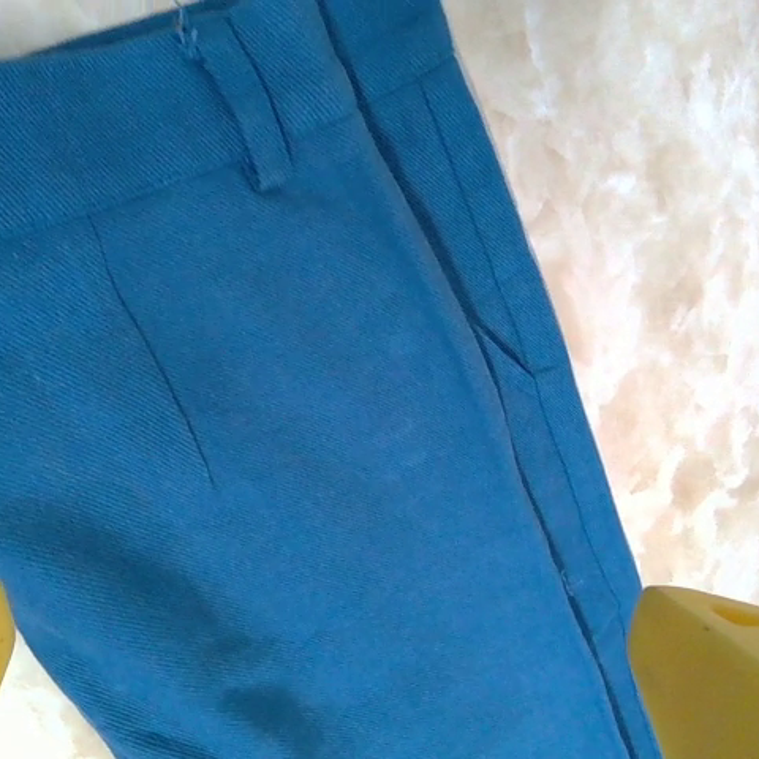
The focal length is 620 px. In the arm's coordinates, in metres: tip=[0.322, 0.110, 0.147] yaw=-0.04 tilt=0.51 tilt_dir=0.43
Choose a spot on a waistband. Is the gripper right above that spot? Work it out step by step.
Waistband: at (27, 141)
Spot straight below the gripper: (156, 415)
Gap right in the picture: about -0.029 m
Gap up in the picture: about 0.081 m
Picture right, in the arm's axes = (cos(yaw), sin(yaw)) = (cos(-0.04), sin(-0.04)) = (0.999, -0.040)
Picture up, in the arm's axes = (-sin(yaw), cos(yaw)) = (0.040, 0.999)
Move = gap right * picture right + gap up * picture up = -0.029 * (0.999, -0.040) + 0.081 * (0.040, 0.999) = (-0.026, 0.082) m
Goal = tip + move = (0.322, 0.110) + (-0.026, 0.082) = (0.296, 0.192) m
Distance to move = sqrt((-0.026)^2 + 0.082^2) = 0.086 m
Lined up (within 0.02 m)? 0.086 >= 0.02, so no
